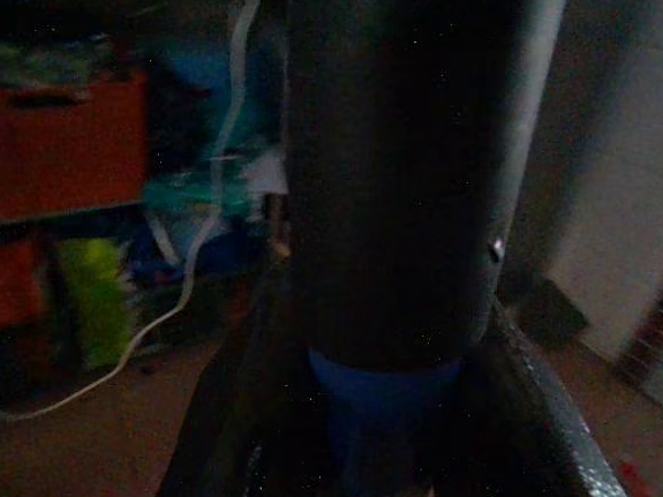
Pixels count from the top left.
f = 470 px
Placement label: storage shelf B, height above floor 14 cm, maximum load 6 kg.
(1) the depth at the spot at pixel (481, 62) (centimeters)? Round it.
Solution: 5
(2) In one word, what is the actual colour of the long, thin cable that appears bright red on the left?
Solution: White
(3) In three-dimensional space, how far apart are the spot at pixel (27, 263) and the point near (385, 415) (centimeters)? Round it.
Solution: 92
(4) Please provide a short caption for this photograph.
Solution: Dark cylinder in a dim, cluttered room
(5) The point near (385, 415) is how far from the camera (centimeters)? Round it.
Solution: 6
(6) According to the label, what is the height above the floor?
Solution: 14 cm
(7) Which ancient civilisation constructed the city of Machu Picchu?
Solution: The Inca civilisation constructed Machu Picchu in the fifteenth century.
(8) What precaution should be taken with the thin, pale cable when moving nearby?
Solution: Avoid snagging or pulling it.
